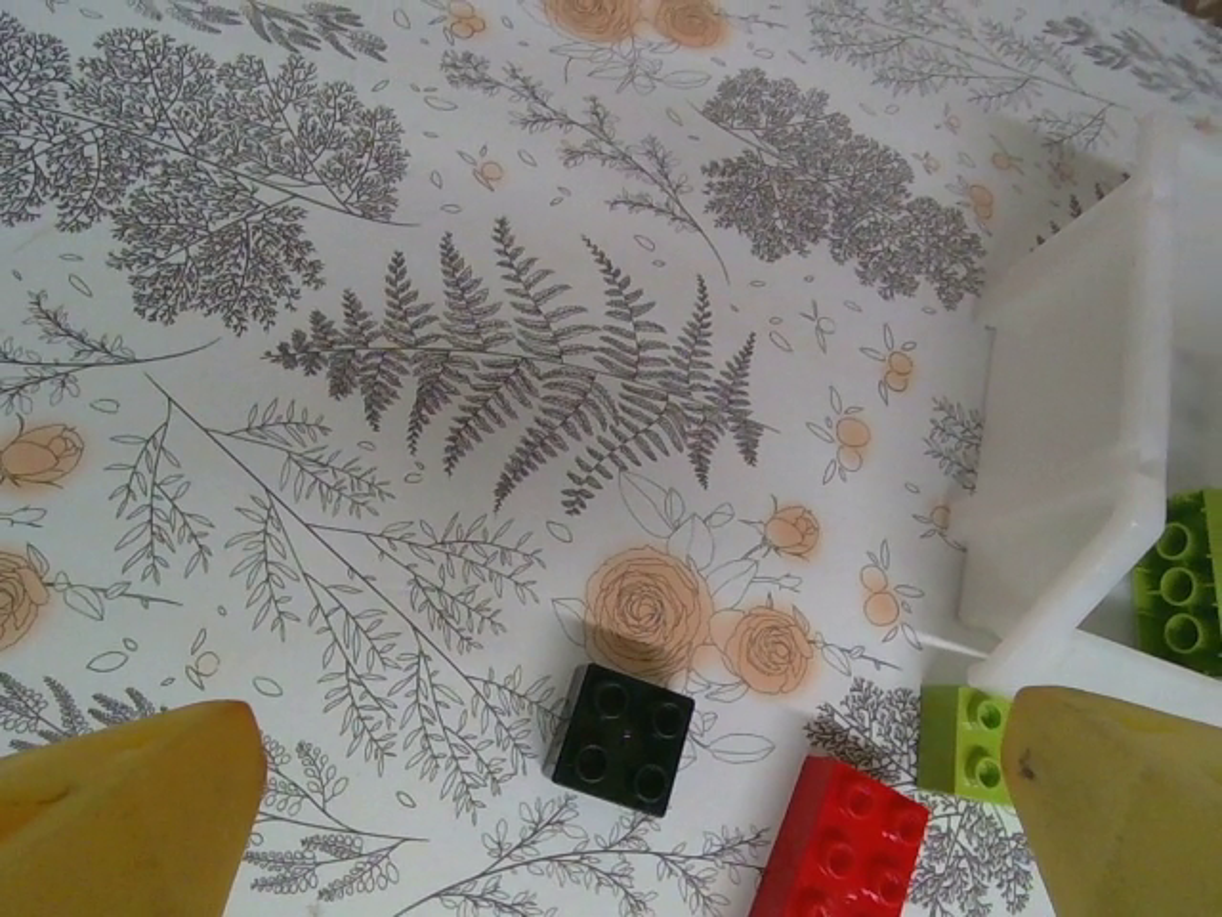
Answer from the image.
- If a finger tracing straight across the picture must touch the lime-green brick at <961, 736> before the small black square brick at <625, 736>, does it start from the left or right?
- Right
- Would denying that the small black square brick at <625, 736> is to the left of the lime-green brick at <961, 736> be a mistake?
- Yes
